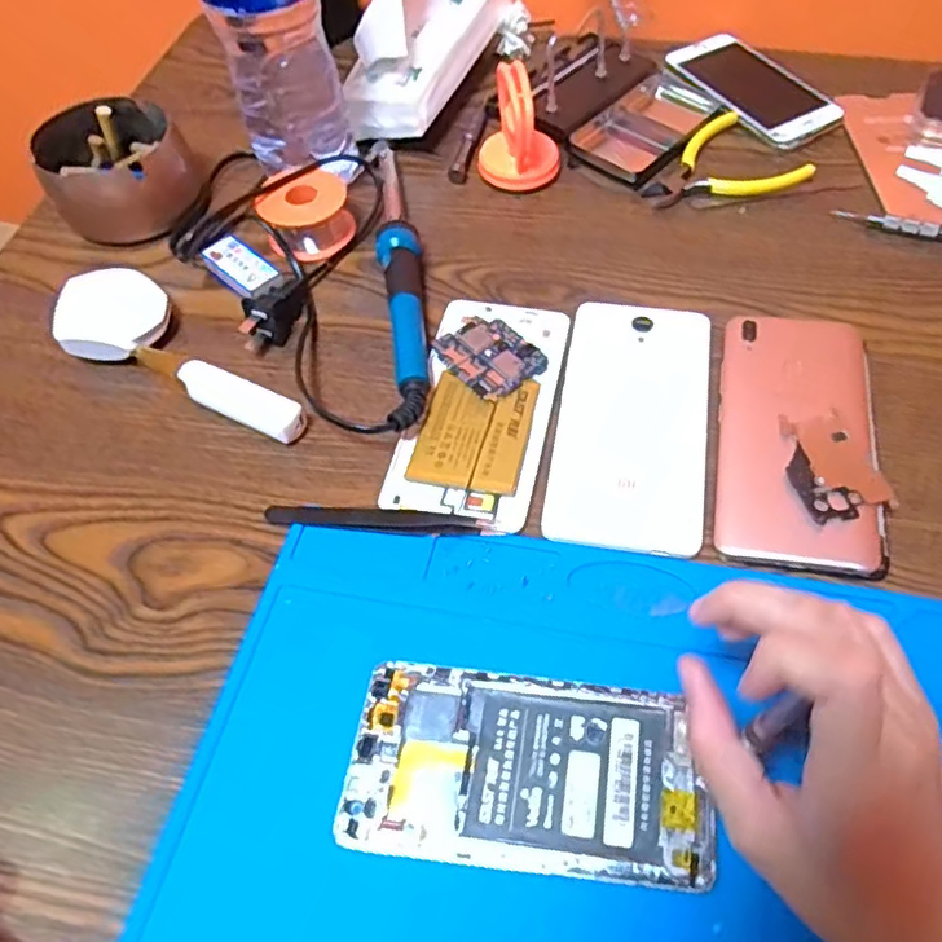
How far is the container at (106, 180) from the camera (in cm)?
46.1
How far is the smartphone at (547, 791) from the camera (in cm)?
28.7
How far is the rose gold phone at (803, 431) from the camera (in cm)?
37.2
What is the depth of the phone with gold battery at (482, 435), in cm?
38.6
